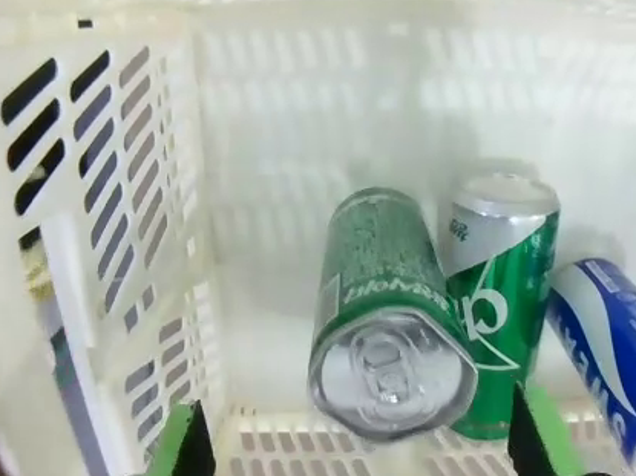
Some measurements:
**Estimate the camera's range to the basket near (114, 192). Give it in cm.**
About 19 cm.

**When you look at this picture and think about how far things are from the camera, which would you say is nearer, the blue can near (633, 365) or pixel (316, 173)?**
The blue can near (633, 365).

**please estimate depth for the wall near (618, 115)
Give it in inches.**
About 10 in.

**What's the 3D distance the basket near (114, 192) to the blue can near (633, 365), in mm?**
About 216 mm.

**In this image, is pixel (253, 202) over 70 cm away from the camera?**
Nope.

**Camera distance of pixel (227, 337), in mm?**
About 317 mm.

